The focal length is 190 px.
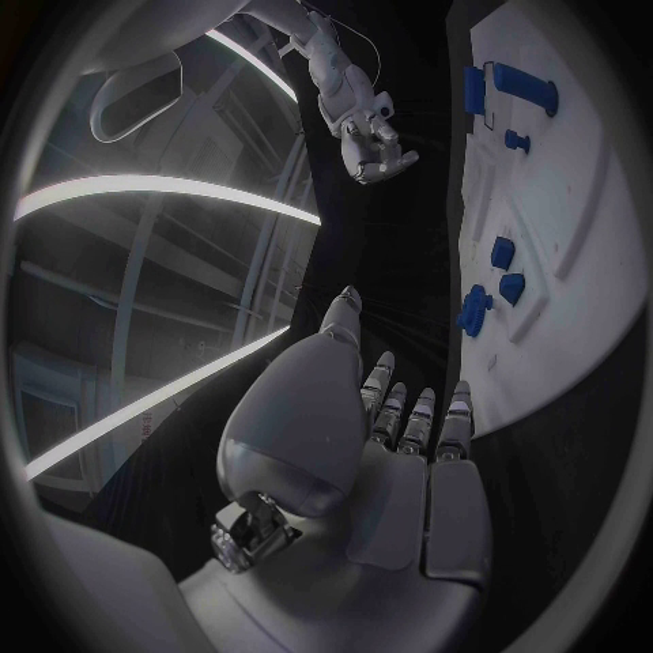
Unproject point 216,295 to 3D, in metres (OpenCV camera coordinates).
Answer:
(-1.399, -0.324, 2.058)

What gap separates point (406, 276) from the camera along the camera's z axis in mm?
1182

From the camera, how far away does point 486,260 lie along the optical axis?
7.02 inches

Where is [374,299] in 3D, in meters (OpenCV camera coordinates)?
(0.324, -0.159, 1.271)

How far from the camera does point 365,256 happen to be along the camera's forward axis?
143.1cm

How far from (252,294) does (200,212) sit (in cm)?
104.7

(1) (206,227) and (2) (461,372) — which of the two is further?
(1) (206,227)

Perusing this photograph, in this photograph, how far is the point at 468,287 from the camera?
251 millimetres

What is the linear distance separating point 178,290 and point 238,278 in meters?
0.80

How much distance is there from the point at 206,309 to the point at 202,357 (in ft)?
1.74

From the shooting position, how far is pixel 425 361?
94.7cm

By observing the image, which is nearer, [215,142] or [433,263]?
[433,263]

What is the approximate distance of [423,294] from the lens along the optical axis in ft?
3.55

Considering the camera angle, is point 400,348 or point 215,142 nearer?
point 400,348

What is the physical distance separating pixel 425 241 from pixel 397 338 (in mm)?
602

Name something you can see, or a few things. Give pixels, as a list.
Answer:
- board [544,272]

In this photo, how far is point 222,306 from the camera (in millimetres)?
2142

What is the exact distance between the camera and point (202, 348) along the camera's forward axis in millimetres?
2087
